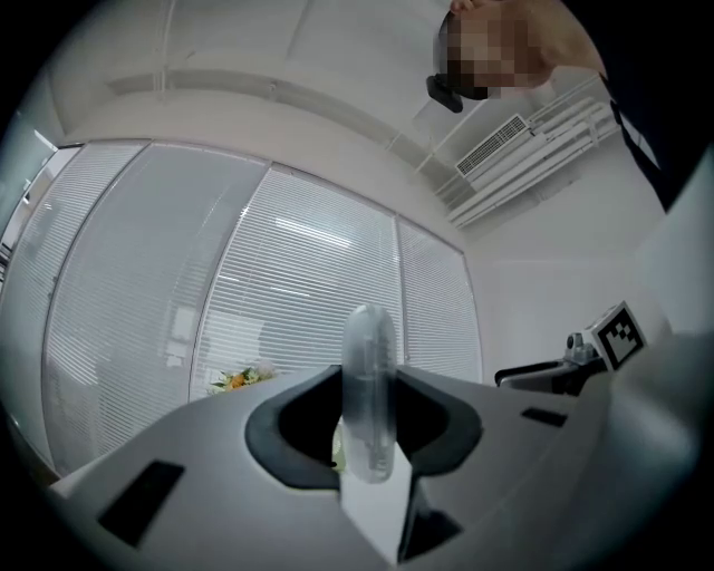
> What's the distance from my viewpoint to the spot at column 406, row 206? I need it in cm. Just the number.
146.2
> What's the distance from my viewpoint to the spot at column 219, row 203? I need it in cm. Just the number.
69.5
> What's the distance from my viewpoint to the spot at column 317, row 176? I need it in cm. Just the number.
103.9
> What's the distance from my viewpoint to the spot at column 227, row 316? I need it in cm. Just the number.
59.7
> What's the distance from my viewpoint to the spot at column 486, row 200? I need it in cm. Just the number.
152.3
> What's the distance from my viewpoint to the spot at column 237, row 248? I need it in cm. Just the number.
69.5
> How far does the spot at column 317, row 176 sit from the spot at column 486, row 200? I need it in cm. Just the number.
184.0
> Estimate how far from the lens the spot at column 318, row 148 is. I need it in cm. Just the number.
116.3
